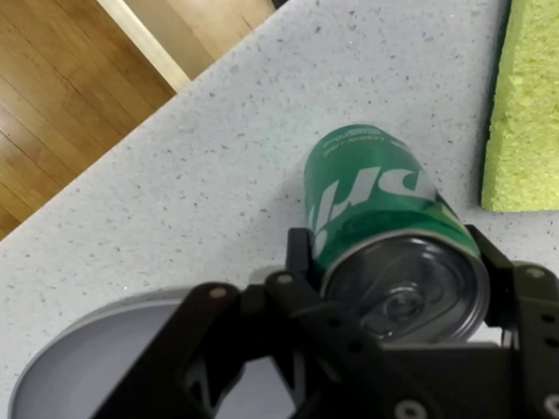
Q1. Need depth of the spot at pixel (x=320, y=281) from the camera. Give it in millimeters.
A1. Approximately 135 mm.

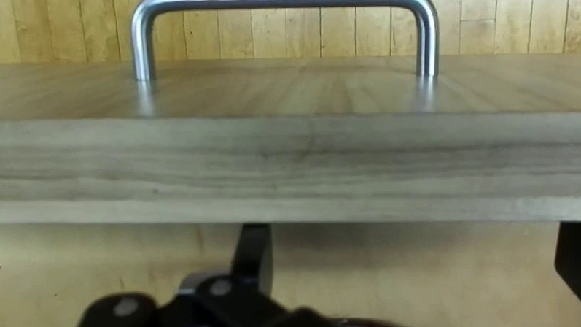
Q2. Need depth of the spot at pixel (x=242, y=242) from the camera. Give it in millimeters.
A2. Approximately 138 mm.

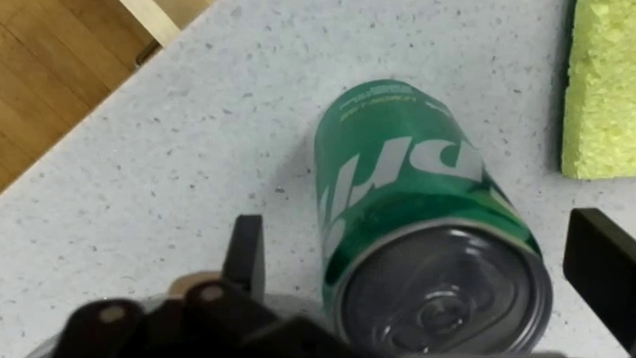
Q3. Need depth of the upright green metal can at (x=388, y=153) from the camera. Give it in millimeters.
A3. Approximately 163 mm.

